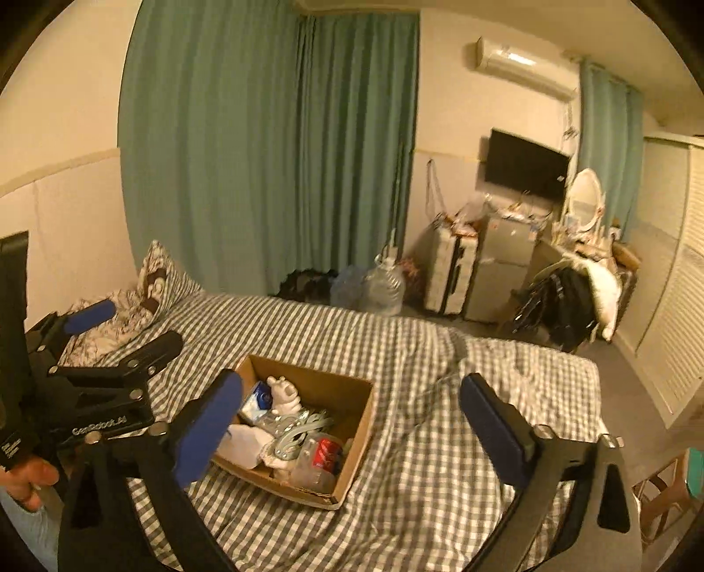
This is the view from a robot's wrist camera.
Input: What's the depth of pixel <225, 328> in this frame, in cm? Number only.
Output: 62.6
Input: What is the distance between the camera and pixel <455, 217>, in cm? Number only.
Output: 189.7
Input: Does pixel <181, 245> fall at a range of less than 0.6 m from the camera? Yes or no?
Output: No.
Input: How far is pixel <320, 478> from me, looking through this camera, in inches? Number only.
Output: 11.9
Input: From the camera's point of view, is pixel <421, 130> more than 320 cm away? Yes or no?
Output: No.
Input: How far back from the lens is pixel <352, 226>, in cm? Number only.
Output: 229.1
